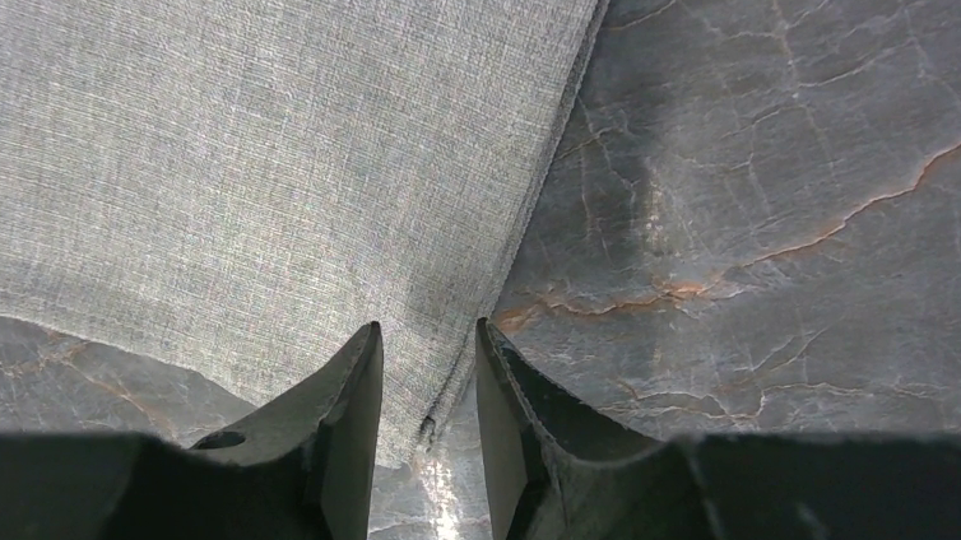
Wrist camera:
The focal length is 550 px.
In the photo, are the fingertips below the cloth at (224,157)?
Yes.
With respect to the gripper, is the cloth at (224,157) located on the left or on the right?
I'd say left.
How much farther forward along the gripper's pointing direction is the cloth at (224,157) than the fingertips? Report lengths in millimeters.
50 mm forward.
